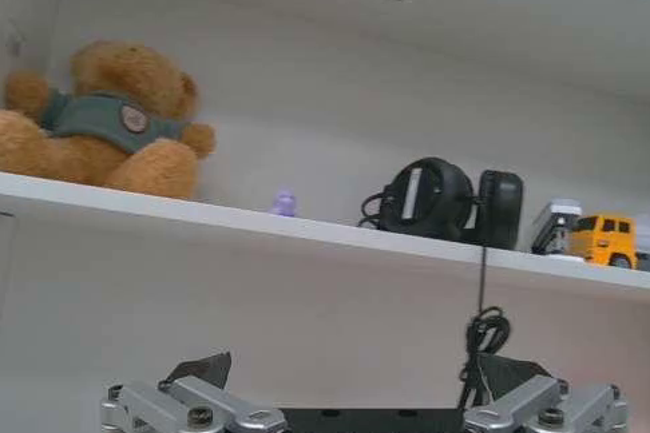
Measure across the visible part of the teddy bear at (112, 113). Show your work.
Physical span ~ 22.1 cm
Edges: (6, 97), (213, 130)
Apparent span = sqrt((213 - 6)**2 + (130 - 97)**2) = 210 px
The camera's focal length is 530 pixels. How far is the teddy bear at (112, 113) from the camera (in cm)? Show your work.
Distance from the camera = focal length * physical span / apparent span = 530 * 22.1 / 210 = 55.8 cm
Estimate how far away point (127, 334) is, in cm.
66.8
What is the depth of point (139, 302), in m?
0.674
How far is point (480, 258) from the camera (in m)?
0.527
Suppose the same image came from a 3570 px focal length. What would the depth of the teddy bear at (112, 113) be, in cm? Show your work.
Distance from the camera = focal length * physical span / apparent span = 3570 * 22.1 / 210 = 375.7 cm
